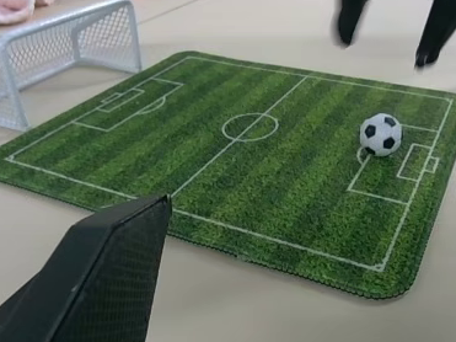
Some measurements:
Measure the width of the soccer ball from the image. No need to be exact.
0.02 meters
